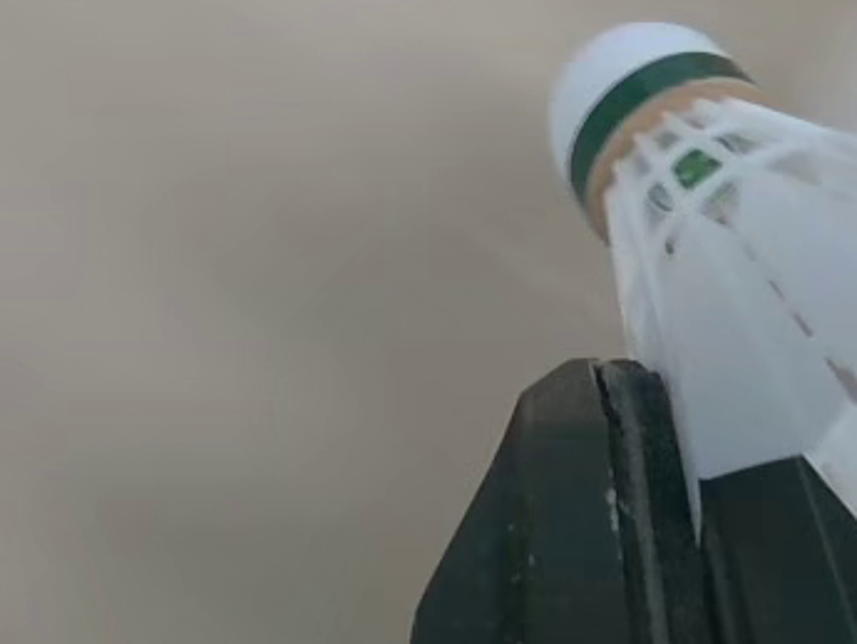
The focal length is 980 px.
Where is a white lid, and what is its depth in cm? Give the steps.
Position in the image: (629, 46)
Endpoints: (550, 132), (682, 26)
Apparent span = sqrt((682 - 550)^2 + (132 - 26)^2) = 169 px
Real span ≈ 2.1 cm
Depth = focal length * real span / apparent span = 980 * 2.1 / 169 = 12.2 cm
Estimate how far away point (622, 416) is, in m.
0.073
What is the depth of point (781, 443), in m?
0.070
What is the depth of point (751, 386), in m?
0.074
